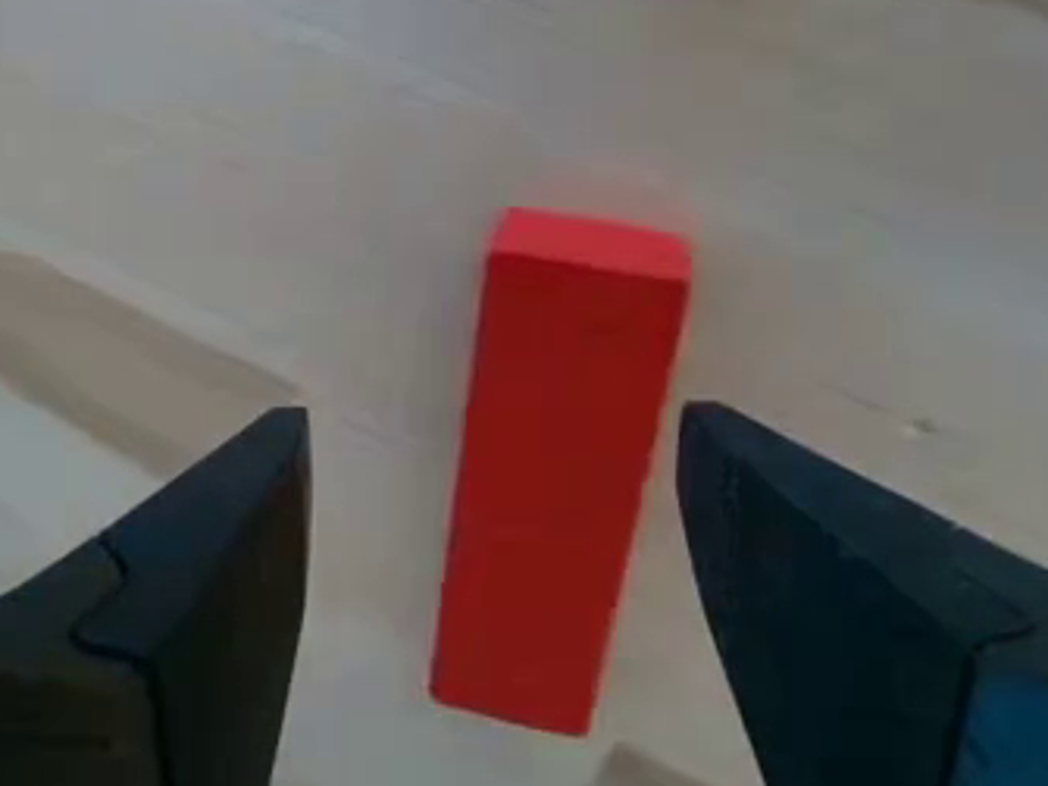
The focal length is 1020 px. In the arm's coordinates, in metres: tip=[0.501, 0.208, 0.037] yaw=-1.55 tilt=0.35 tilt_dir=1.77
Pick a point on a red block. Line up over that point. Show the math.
Red block: pixel (561, 461)
Going straight down, the gripper lands at: (550, 359)
Offset right in the image ≈ 0.003 m
Offset up in the image ≈ -0.014 m
Image right, in the arm's axes = (cos(yaw), sin(yaw)) = (cos(-1.55), sin(-1.55)) = (0.021, -1.000)
Image up, in the arm's axes = (-sin(yaw), cos(yaw)) = (1.000, 0.021)
Move = offset right * image right + offset up * image up = 0.003 * (0.021, -1.000) + (-0.014) * (1.000, 0.021) = (-0.014, -0.003) m
Goal = tip + move = (0.501, 0.208) + (-0.014, -0.003) = (0.487, 0.205) m
Length of the move = sqrt((-0.014)^2 + (-0.003)^2) = 0.014 m
Already lined up (within 0.02 m)? 0.014 < 0.02, so yes
